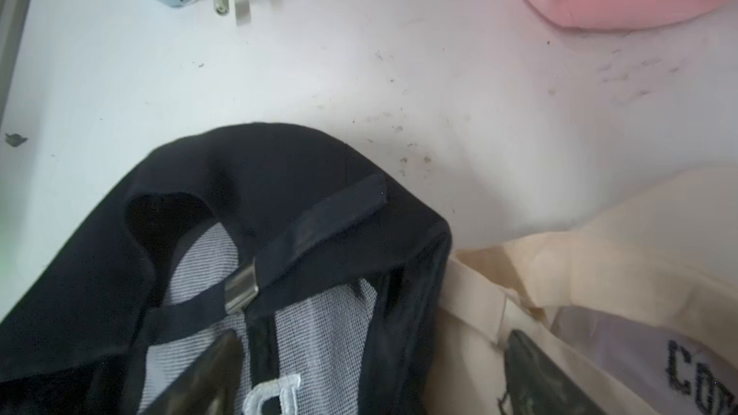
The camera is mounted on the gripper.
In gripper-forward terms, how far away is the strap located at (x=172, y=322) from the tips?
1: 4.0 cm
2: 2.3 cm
1
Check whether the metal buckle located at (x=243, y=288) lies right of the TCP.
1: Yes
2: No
2
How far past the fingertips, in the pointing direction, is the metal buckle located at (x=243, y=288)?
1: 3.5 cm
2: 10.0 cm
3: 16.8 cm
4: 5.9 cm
1
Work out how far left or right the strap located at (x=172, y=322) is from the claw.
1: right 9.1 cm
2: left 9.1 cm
2
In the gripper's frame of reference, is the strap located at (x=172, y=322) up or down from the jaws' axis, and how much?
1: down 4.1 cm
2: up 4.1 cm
1
